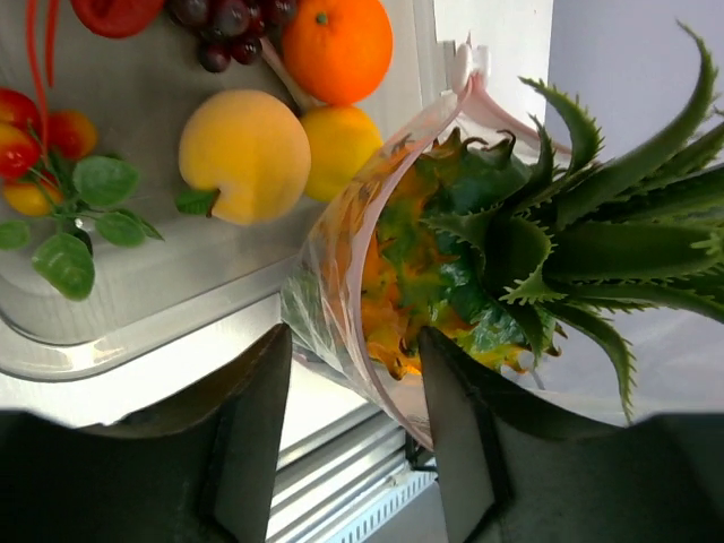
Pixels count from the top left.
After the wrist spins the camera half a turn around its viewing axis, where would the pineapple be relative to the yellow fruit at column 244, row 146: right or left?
left
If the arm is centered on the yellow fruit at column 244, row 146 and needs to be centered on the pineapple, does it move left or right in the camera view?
right
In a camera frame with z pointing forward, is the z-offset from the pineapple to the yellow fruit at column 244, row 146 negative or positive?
positive
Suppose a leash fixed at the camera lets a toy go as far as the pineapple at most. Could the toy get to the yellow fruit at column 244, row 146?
no
